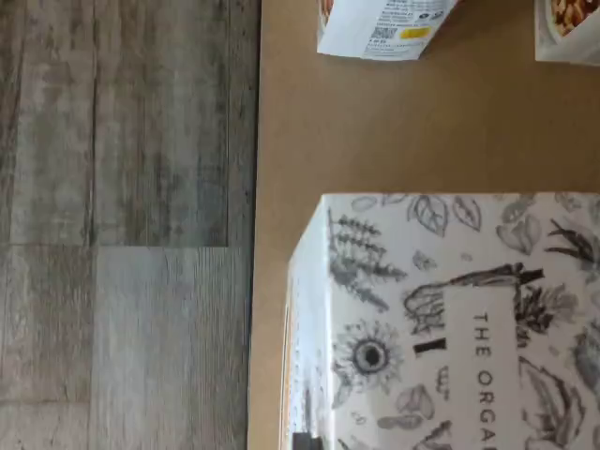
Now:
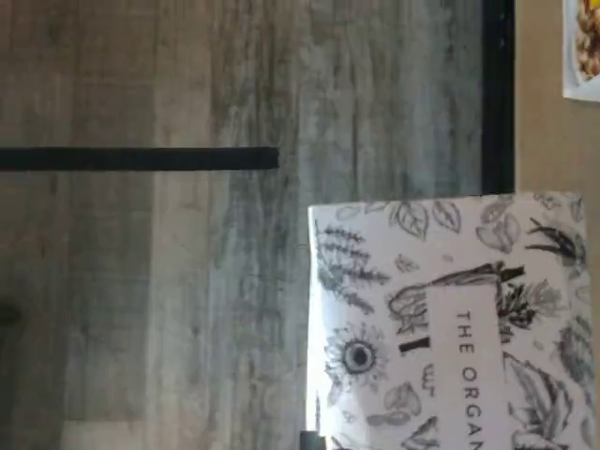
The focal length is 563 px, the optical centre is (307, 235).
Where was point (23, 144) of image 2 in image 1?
out of view
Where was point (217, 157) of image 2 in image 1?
out of view
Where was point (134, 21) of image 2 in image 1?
out of view
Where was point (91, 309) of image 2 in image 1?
out of view
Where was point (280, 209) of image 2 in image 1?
out of view
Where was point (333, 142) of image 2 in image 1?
[66, 114]
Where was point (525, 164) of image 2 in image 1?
[268, 135]
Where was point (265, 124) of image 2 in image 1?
out of view
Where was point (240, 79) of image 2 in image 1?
out of view
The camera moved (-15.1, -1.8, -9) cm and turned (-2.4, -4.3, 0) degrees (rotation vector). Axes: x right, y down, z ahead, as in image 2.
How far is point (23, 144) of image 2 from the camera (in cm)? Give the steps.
Match in image 1: out of view, so can't triangulate
Estimated depth ≈ 46.0 cm
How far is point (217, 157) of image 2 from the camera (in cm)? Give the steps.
Match in image 1: out of view, so can't triangulate
Estimated depth ≈ 46.5 cm
